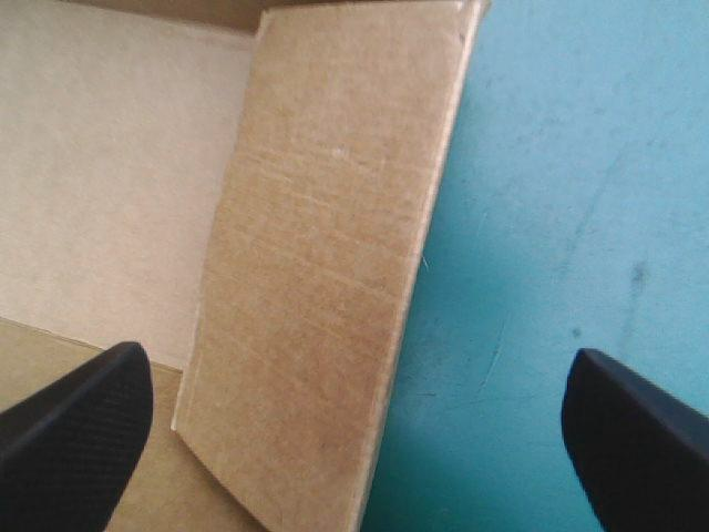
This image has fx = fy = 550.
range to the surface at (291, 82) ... 196 mm
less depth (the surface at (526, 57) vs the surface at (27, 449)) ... The surface at (27, 449)
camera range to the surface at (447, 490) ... 262 mm
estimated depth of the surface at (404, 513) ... 267 mm
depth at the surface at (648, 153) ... 240 mm
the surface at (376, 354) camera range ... 156 mm
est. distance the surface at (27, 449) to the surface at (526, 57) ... 240 mm
